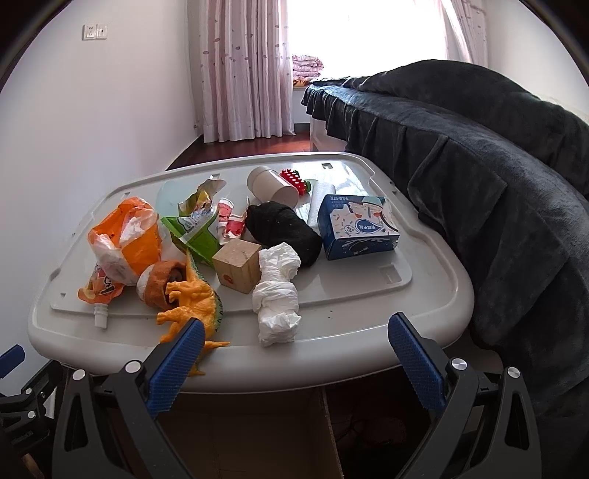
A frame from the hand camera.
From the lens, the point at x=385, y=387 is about 42.7 centimeters away.
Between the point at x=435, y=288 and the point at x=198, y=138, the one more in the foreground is the point at x=435, y=288.
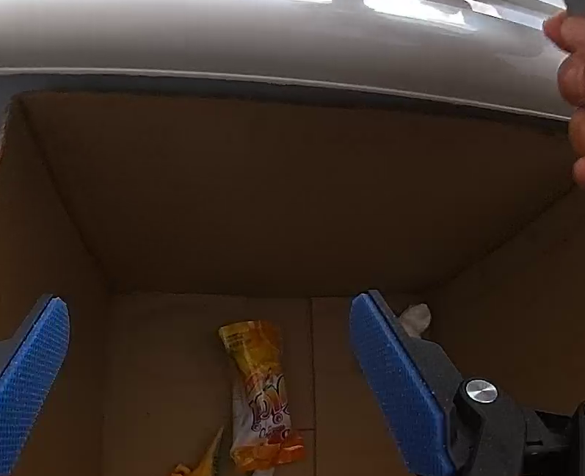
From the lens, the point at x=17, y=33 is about 12.7 centimeters away.
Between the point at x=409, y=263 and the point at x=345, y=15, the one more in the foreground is the point at x=345, y=15.
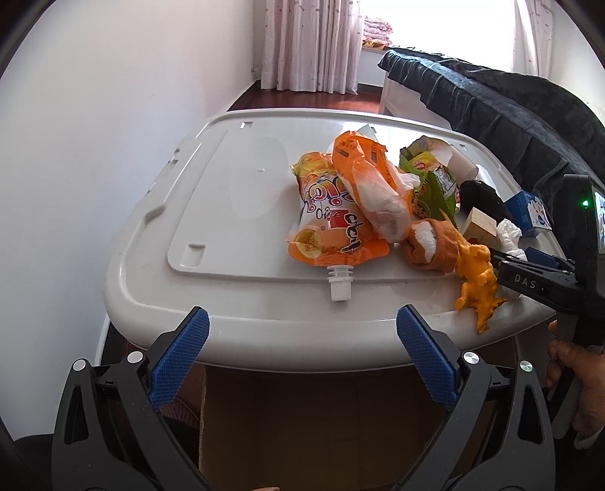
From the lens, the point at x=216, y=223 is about 22.4 centimeters away.
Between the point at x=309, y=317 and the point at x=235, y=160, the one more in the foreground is the point at x=309, y=317.
